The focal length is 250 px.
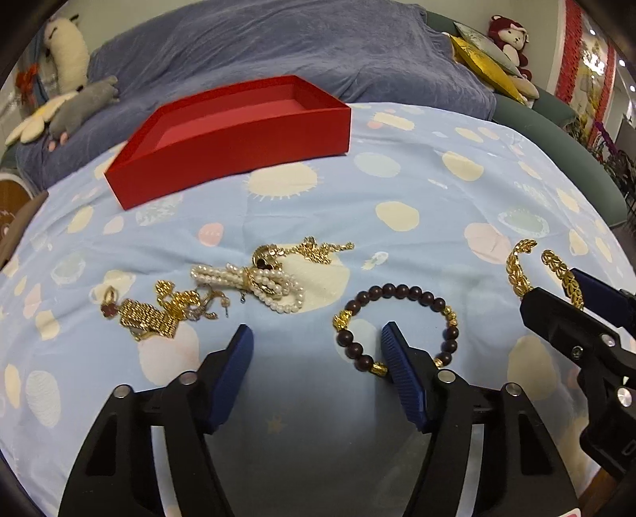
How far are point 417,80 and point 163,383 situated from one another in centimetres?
105.0

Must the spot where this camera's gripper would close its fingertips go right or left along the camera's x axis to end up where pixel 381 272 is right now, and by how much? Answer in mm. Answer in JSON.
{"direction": "right", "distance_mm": 37}

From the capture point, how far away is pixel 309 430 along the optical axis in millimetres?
93

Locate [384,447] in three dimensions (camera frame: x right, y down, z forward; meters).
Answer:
(0.029, 0.081, 0.087)

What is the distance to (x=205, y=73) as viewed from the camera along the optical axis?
687 mm

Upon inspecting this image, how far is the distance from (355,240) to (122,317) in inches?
6.38

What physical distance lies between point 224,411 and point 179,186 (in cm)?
20.0

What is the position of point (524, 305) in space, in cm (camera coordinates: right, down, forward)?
(8.9, 1.7, 7.9)

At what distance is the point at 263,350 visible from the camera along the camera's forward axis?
0.382 feet

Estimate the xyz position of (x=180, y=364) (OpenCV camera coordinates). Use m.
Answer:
(-0.073, 0.051, 0.108)

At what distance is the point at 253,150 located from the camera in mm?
196

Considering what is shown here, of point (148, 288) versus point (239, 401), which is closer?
point (239, 401)

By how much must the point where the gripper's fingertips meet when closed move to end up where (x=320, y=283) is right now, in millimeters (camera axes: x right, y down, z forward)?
(1, -26, 9)

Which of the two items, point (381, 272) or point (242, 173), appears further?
point (242, 173)

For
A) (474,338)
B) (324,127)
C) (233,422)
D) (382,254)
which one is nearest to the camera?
(233,422)

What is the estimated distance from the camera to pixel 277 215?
0.173 m

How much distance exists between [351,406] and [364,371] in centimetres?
1.9

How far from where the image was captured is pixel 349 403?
10.1cm

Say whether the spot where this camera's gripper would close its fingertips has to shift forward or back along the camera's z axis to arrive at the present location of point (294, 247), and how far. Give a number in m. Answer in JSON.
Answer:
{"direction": "forward", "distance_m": 0.025}

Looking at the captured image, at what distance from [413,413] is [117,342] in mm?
164

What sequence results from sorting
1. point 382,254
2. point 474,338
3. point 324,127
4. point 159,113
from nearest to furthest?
point 474,338 → point 382,254 → point 324,127 → point 159,113

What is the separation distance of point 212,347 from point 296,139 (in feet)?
0.600

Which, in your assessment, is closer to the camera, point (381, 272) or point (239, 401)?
point (239, 401)

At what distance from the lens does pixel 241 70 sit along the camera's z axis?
619mm

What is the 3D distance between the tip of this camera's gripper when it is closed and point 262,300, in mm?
35

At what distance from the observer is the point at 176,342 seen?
116mm

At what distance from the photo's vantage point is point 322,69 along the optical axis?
634 mm
